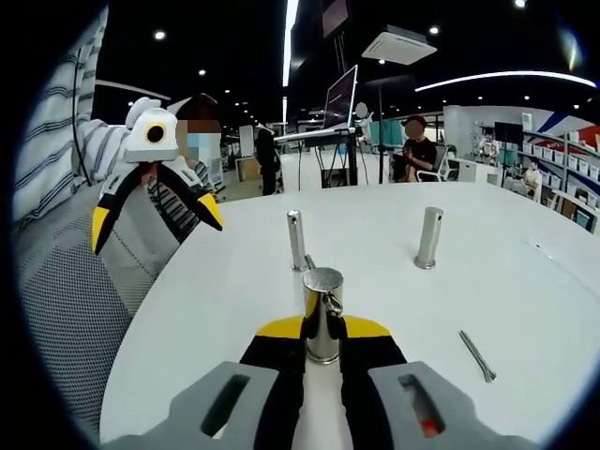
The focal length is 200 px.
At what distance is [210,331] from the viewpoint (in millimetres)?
132

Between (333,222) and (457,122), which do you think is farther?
(457,122)

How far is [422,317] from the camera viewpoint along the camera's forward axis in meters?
0.132

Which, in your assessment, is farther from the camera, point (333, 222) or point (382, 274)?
point (333, 222)

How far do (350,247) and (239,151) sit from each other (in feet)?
17.587

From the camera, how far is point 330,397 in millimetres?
85

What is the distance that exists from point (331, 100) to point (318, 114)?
476.4cm

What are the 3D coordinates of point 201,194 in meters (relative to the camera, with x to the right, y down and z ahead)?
(-0.137, -0.042, 0.213)

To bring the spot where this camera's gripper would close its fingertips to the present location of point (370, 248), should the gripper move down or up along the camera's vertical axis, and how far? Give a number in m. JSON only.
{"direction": "up", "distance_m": 0.037}

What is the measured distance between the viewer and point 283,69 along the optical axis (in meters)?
2.932

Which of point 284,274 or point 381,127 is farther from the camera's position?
point 381,127

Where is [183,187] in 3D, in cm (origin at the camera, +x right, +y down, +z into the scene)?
(-16.3, -5.2, 20.7)

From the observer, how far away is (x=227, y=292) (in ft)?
0.587

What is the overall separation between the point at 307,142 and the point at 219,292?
0.609m

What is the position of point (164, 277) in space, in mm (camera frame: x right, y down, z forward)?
(-195, 63, 201)

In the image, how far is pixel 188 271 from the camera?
0.704 feet

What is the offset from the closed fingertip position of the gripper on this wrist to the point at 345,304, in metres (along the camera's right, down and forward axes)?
(0.024, 0.003, 0.035)

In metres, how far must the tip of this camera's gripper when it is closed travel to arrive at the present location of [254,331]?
0.054

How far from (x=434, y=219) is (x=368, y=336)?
14.1 cm

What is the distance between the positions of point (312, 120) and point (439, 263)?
5.501 meters

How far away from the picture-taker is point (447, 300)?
0.142 metres

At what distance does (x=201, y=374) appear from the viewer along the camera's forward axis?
93 mm

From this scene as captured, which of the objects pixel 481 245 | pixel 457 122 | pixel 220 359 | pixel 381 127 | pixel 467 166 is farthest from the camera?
pixel 457 122

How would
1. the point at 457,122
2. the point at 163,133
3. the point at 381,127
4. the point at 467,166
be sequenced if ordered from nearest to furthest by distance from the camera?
the point at 163,133 → the point at 381,127 → the point at 467,166 → the point at 457,122

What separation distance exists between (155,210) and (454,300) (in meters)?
0.436

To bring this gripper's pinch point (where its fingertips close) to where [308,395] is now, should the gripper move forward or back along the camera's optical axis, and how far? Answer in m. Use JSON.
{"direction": "back", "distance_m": 0.039}

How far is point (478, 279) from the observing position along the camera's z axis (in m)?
0.156
